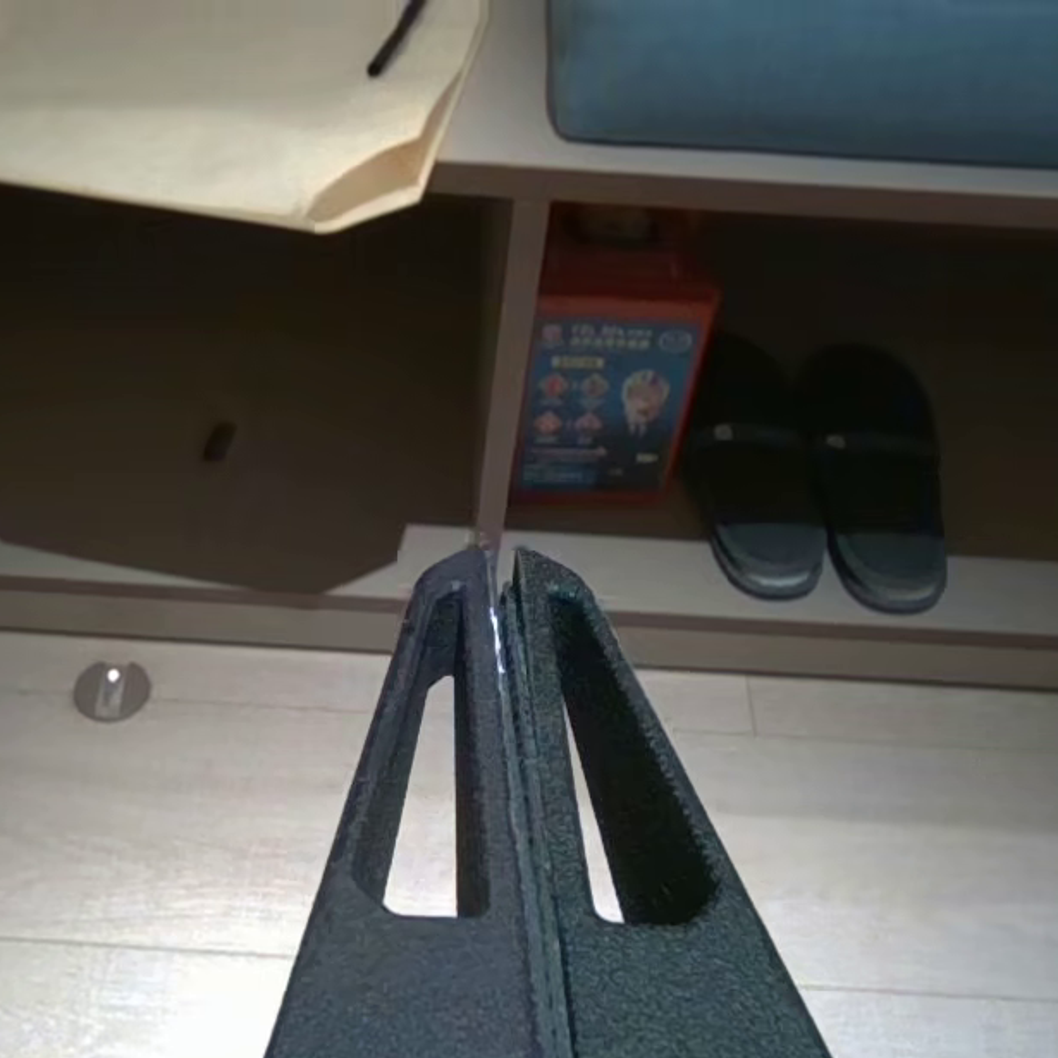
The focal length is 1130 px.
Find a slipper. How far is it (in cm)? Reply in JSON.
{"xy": [745, 458], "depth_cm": 88.2}
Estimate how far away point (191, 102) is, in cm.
54.9
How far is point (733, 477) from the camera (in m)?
0.874
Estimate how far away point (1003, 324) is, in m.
1.031
